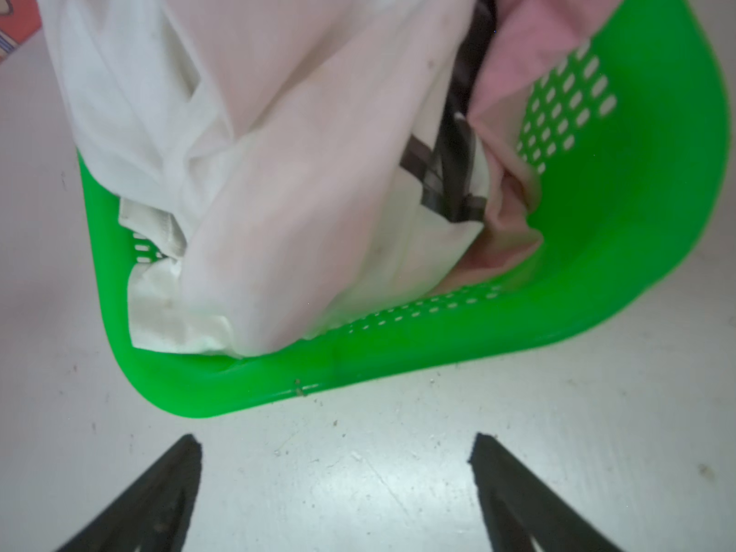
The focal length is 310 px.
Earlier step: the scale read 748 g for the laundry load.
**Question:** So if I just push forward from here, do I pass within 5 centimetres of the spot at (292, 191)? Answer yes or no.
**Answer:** no

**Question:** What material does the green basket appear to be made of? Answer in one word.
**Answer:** Plastic

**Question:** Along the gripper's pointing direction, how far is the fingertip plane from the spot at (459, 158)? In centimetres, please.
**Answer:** 8.2 centimetres

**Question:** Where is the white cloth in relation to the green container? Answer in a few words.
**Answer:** Inside the green container

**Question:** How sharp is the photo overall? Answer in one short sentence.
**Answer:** The photo is slightly soft and hazy.

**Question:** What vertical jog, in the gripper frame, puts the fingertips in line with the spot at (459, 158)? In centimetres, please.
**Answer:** up 7.0 centimetres

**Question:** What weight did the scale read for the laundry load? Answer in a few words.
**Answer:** 748 g

